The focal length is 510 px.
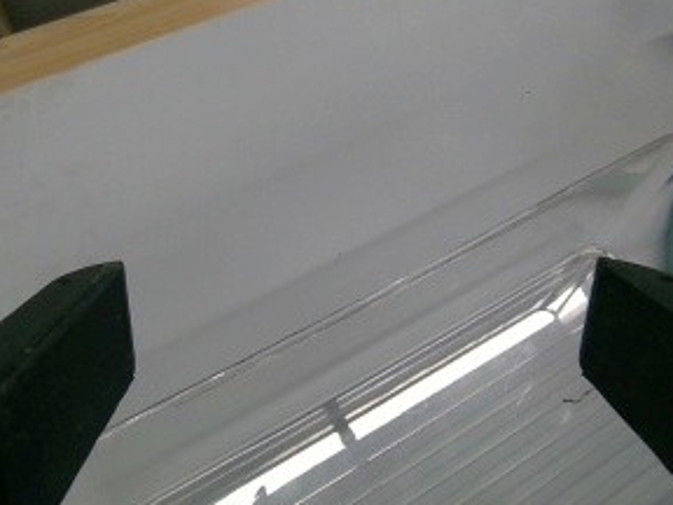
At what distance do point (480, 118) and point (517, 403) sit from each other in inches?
6.73

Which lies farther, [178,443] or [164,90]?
[164,90]

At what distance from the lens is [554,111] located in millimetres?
314

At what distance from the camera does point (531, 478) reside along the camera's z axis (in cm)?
20.1

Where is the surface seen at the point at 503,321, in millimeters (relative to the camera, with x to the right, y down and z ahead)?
(76, 32, 237)

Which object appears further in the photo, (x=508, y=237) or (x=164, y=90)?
(x=164, y=90)

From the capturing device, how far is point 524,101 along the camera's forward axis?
1.043ft

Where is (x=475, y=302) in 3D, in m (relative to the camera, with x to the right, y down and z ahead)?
(0.065, 0.024, 0.242)

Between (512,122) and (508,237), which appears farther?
(512,122)

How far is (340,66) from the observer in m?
0.333

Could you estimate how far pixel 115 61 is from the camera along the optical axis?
33.3 cm

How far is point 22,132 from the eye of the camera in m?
0.298

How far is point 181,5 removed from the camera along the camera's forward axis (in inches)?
15.80

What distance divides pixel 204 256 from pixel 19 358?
0.635ft

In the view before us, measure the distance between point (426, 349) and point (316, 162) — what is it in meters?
0.123

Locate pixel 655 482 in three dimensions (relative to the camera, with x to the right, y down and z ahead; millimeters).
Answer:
(122, 89, 202)

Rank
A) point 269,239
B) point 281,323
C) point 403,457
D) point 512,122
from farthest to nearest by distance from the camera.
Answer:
1. point 512,122
2. point 269,239
3. point 281,323
4. point 403,457

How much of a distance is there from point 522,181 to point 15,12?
63.28 inches

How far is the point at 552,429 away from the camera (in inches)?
8.34

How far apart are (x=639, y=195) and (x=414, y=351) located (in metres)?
0.155

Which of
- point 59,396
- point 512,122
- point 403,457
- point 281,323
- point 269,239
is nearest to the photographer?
point 59,396

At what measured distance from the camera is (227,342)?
0.751 ft

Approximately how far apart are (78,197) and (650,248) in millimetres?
301
